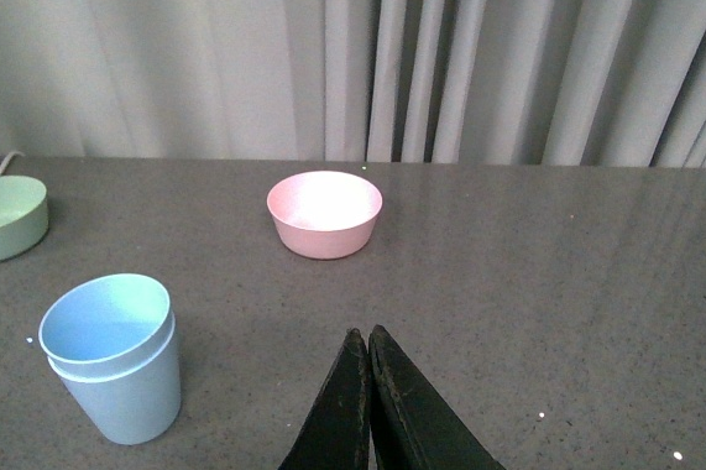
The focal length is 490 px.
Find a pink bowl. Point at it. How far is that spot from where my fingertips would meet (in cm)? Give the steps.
Where the fingertips would meet: pixel (364, 340), depth ≈ 10.0 cm
Pink bowl: pixel (323, 210), depth ≈ 56.9 cm
Ahead = object depth − fingertip depth = 56.9 − 10.0 = 46.9 cm
Right of the fingertips ≈ -1.0 cm
Down from the fingertips ≈ -4.4 cm
Total distance = √(ahead² + right² + down²) = √(46.9² + (-1.0)² + (-4.4)²) = 47.1 cm
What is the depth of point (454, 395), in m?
0.367
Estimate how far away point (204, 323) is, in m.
0.432
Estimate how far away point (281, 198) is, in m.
0.544
